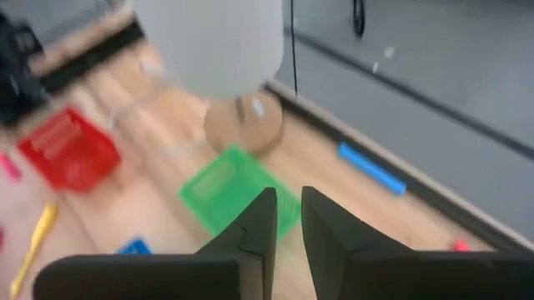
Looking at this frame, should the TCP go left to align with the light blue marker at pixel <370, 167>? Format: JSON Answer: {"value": false}
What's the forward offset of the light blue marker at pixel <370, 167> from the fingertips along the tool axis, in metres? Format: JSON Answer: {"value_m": 0.299}
